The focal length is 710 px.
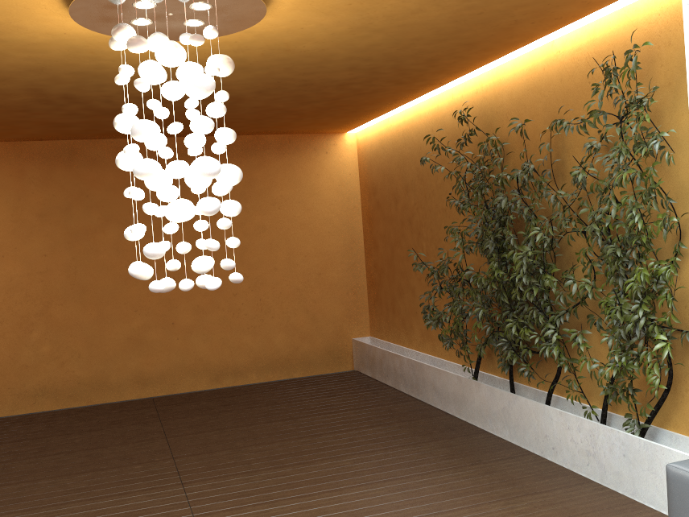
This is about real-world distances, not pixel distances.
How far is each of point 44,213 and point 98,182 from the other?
674mm

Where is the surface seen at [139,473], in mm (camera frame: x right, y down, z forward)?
(-1568, 1641, 5452)

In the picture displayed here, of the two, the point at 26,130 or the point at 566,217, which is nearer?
the point at 566,217

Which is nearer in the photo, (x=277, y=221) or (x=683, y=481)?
(x=683, y=481)

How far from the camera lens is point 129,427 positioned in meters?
6.87

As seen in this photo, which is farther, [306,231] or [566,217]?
[306,231]

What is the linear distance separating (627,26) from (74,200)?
19.7 feet

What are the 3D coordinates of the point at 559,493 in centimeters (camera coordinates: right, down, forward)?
(134, 147, 452)

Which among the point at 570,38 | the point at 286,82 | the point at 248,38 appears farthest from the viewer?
the point at 286,82

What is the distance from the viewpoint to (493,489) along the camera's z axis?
466 centimetres

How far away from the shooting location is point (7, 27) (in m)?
3.90

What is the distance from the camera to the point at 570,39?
4939mm

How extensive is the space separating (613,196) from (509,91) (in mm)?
1687

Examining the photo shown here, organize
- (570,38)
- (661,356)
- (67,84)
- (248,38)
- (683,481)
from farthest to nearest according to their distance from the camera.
1. (67,84)
2. (570,38)
3. (248,38)
4. (661,356)
5. (683,481)

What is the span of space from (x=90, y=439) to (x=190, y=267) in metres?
2.48

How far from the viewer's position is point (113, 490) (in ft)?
16.8

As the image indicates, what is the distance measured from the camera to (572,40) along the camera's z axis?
4916 millimetres

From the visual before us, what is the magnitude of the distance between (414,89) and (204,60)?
229 centimetres

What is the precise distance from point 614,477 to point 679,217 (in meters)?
1.65

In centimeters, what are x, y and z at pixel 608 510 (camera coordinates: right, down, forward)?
(153, 146, 420)

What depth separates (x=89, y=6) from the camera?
3470mm

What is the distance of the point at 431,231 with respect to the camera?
7.24m

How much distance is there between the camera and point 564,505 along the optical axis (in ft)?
14.2
